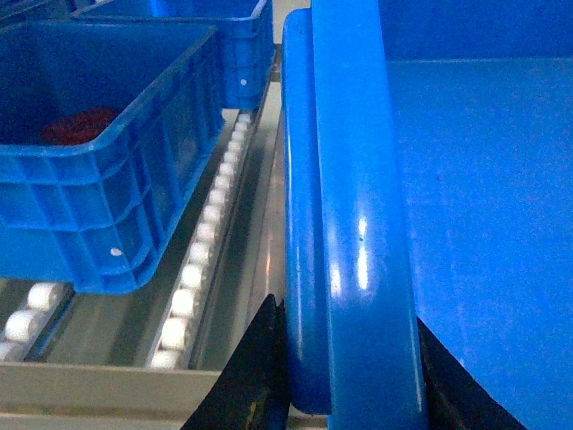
**Pixel (30, 169) or pixel (384, 289): which one is nearer the camera? Answer in a sentence.**
Between pixel (30, 169) and pixel (384, 289), the one more in the foreground is pixel (384, 289).

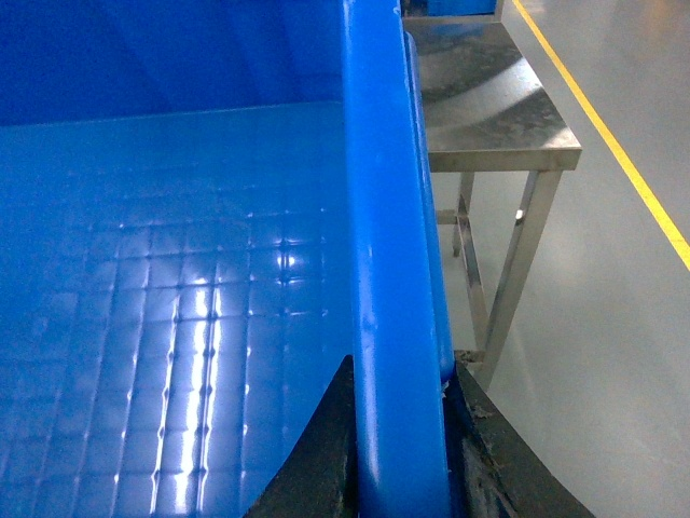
**Pixel (357, 124) or pixel (412, 471): which one is nearer the camera? Answer in a sentence.**
Between pixel (357, 124) and pixel (412, 471), the one more in the foreground is pixel (412, 471).

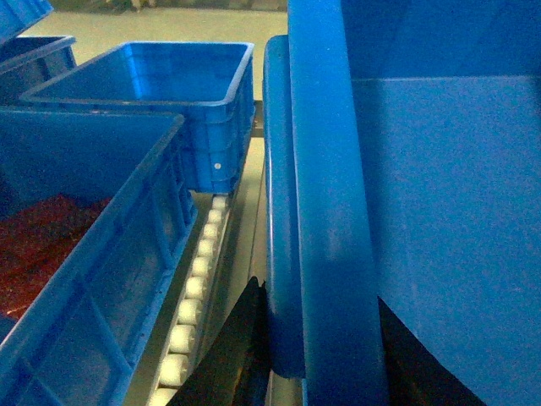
**Pixel (515, 229) or pixel (35, 16): which one is nearer the camera? Answer in a sentence.**
Between pixel (515, 229) and pixel (35, 16), the one more in the foreground is pixel (515, 229).

